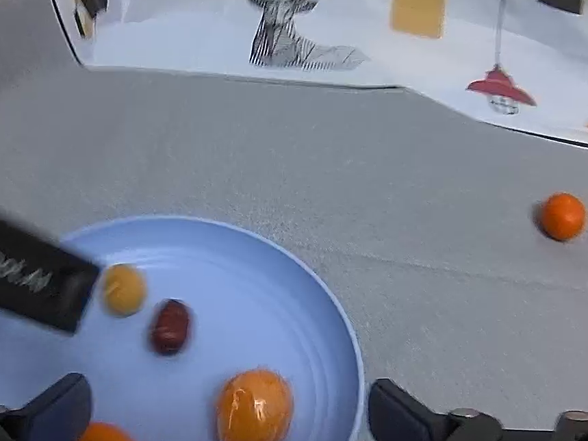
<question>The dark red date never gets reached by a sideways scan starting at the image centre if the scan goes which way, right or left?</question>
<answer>Right.</answer>
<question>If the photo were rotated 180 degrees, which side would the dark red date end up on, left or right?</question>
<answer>Right.</answer>
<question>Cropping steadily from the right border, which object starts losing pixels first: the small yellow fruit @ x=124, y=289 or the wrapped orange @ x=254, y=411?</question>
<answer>The wrapped orange.</answer>
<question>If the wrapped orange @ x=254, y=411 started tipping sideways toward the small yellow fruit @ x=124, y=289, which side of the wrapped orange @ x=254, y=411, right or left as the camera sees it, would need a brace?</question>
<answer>Left.</answer>
